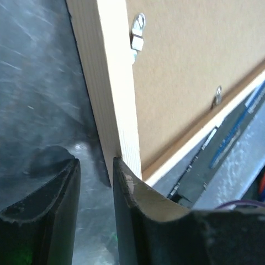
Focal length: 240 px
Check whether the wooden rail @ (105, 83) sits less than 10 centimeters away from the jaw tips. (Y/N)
Y
